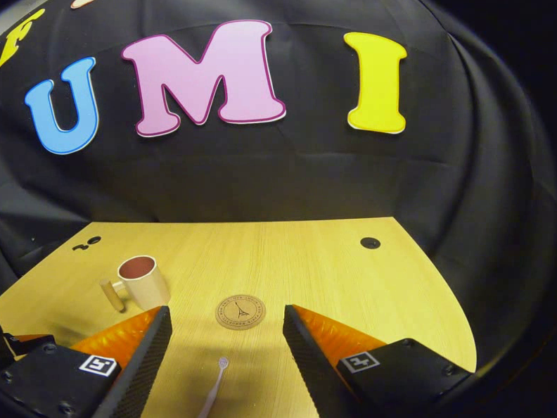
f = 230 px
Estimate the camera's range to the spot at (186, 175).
approx. 56.2 cm
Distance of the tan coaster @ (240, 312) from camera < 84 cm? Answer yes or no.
yes
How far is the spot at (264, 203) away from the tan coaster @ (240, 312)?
approx. 35.4 cm
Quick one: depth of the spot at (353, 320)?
approx. 33.4 cm
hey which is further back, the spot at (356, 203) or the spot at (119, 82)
the spot at (356, 203)
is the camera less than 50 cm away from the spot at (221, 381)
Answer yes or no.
yes
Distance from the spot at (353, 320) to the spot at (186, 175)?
approx. 54.7 cm
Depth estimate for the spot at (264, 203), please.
approx. 62.9 cm
